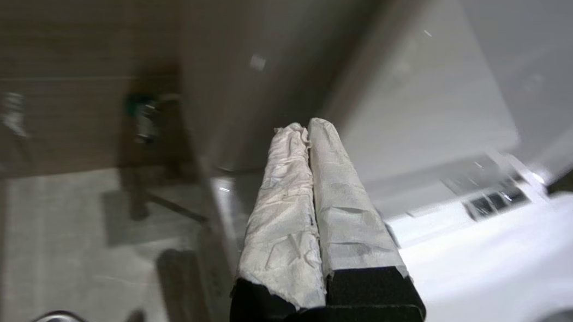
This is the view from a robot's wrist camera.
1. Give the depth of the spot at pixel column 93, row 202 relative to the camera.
~66.7 centimeters
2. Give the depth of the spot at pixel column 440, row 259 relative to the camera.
~31.6 centimeters
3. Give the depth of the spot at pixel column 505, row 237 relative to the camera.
~34.2 centimeters
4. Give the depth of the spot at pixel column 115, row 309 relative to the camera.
~59.1 centimeters
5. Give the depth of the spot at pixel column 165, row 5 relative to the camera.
~42.5 centimeters
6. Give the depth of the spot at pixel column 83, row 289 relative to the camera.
~59.1 centimeters
